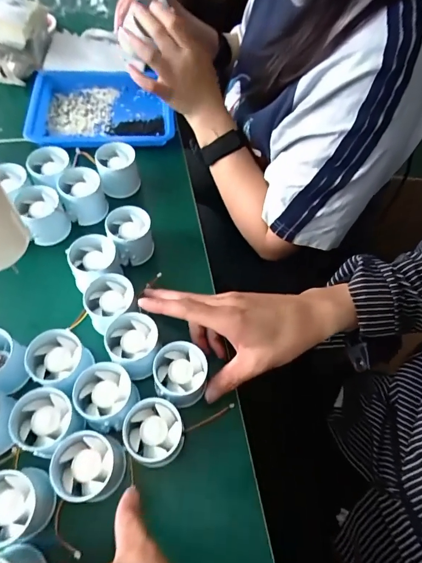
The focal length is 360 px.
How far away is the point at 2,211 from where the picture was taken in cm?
24.1

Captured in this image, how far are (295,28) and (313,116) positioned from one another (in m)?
0.10

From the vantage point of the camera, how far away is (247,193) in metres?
0.48

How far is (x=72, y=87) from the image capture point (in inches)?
24.17

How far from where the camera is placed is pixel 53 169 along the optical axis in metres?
0.48

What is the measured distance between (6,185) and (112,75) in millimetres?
293

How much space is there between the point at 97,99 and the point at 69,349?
0.46m

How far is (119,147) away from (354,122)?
0.30m

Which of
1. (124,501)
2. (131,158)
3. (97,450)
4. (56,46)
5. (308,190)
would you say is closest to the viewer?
(124,501)

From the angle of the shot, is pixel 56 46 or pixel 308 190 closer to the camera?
pixel 308 190

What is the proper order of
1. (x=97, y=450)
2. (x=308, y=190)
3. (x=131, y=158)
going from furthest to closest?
(x=131, y=158)
(x=308, y=190)
(x=97, y=450)

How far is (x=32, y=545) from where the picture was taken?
0.30m

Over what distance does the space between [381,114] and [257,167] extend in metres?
0.17

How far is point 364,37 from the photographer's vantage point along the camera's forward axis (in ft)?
1.09

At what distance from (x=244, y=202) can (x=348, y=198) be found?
13.4cm

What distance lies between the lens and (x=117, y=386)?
13.39 inches

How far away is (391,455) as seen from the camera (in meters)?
0.47

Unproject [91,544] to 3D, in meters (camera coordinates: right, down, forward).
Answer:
(-0.106, 0.232, 0.317)

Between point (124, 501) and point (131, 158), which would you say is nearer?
point (124, 501)

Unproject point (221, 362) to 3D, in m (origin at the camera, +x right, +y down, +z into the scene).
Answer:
(0.011, 0.088, 0.387)

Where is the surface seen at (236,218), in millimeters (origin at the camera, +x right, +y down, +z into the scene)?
(36, -89, 506)

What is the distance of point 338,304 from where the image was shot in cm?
35.9
